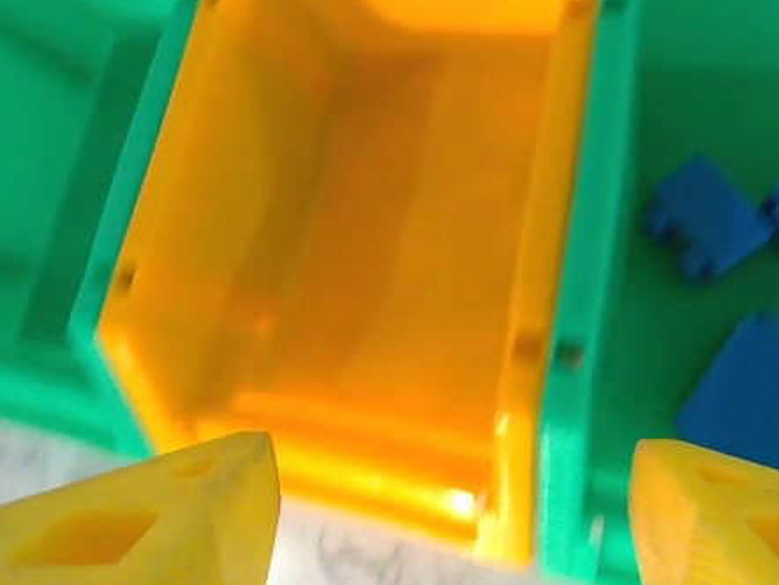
does the gripper's pointing line pass within 0.027m of the yellow bin at pixel (363, 182)

No

How far ahead of the fingertips is the yellow bin at pixel (363, 182), measured along the gripper's pointing direction?

0.175m

